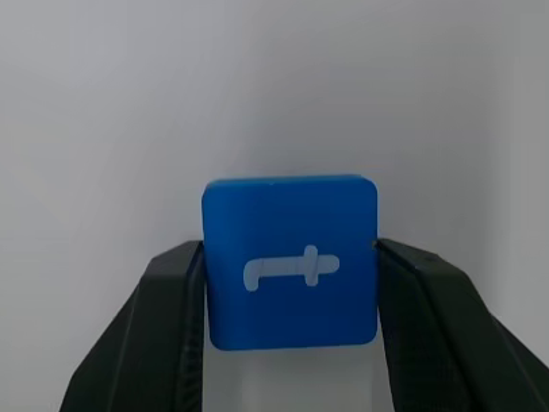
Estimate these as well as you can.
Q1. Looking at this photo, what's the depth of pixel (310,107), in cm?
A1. I'd say 11.2 centimeters.

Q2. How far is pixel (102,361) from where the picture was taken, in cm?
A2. It's about 6.4 centimeters away.

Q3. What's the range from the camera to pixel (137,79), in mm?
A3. About 107 millimeters.

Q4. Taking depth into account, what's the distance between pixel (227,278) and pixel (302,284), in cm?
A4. 1.3 centimeters or so.

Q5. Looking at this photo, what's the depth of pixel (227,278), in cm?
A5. Around 9.2 centimeters.

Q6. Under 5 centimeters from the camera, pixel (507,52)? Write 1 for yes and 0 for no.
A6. 0

